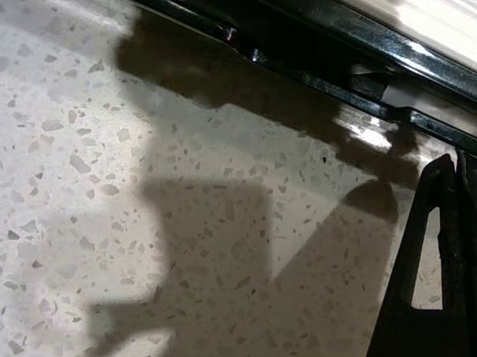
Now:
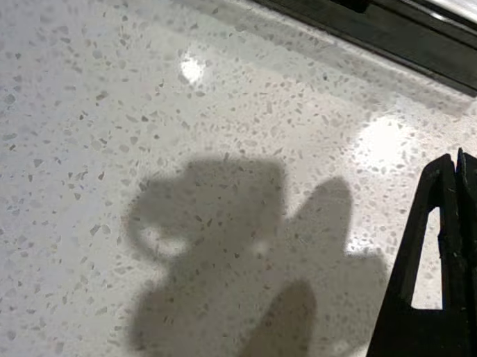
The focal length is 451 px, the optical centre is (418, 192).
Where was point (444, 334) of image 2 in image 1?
on the gripper
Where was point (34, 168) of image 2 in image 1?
out of view
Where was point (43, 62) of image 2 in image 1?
out of view
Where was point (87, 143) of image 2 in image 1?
out of view
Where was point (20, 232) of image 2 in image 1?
out of view
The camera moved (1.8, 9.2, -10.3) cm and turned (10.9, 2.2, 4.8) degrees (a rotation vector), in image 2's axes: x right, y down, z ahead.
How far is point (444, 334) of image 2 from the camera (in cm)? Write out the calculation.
Match in image 1: it moves with the camera, so can't triangulate
Depth ≈ 8.1 cm
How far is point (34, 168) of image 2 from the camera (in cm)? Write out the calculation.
Match in image 1: out of view, so can't triangulate
Depth ≈ 22.6 cm
